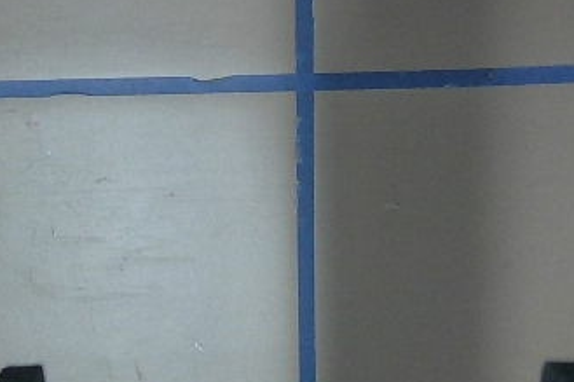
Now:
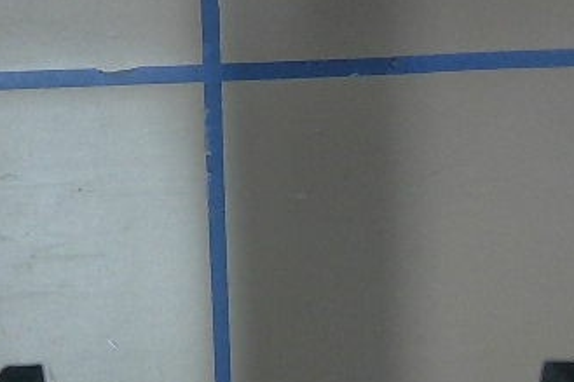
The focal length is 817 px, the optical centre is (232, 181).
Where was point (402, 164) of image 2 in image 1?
[495, 177]
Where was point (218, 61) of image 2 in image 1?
[311, 71]
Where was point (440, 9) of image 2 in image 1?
[539, 20]
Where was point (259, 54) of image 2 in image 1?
[352, 64]
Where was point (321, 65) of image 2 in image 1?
[415, 75]
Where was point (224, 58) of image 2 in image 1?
[316, 68]
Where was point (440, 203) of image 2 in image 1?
[533, 216]
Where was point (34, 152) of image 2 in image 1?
[128, 157]
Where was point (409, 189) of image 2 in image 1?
[501, 202]
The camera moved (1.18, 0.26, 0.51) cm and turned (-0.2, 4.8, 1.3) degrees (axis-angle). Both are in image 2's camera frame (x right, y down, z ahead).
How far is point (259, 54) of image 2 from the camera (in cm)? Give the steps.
Match in image 1: (352, 64)
Lens distortion: small
Without the rotation = (352, 64) rotated by (0.2, -4.8, -1.3) degrees = (280, 60)
Shift in x = 280 − 259 = 21 px
Pixels from centre = 280 − 232 = 48 px
Depth = (focal length × move right − pixels from centre × move ahead) / shift = (817 × 1.18 − 48 × 0.51) / 21 = (964.06 − 24.48) / 21 = 939.58 / 21 = 44.7 cm
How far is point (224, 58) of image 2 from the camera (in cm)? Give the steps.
Match in image 1: (316, 68)
Lens distortion: small
Without the rotation = (316, 68) rotated by (0.2, -4.8, -1.3) degrees = (245, 65)
Shift in x = 245 − 224 = 21 px
Pixels from centre = 245 − 232 = 13 px
Depth = (focal length × move right − pixels from centre × move ahead) / shift = (817 × 1.18 − 13 × 0.51) / 21 = (964.06 − 6.63) / 21 = 957.43 / 21 = 45.6 cm
